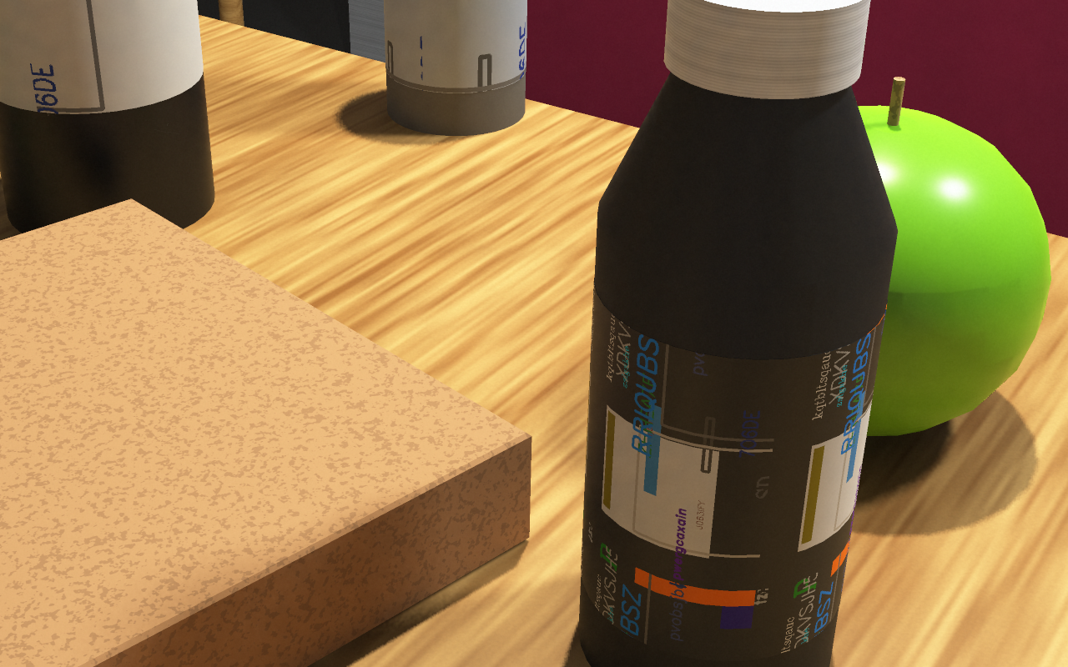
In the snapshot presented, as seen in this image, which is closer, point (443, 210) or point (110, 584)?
point (110, 584)

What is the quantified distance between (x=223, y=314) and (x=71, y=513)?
75 millimetres

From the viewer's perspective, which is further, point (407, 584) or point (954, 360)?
point (954, 360)

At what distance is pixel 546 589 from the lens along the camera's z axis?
298 mm

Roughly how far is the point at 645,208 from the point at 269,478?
9.7cm

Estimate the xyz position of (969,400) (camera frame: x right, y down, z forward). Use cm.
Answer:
(9.4, 1.4, 32.3)

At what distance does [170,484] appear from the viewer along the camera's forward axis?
0.281 meters

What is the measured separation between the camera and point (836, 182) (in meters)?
0.224

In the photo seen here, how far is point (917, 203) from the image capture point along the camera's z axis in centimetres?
30.7

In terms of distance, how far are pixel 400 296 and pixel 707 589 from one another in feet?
0.563

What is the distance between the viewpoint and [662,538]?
250 millimetres

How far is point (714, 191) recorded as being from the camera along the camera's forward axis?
223 mm

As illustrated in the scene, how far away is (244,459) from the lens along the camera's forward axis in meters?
0.288

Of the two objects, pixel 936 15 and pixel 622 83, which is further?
pixel 622 83

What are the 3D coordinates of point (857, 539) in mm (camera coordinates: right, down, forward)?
(68, 43, 314)

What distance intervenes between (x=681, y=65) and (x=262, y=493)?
4.51 inches

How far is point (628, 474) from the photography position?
249 millimetres

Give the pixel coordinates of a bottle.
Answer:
(734, 345)
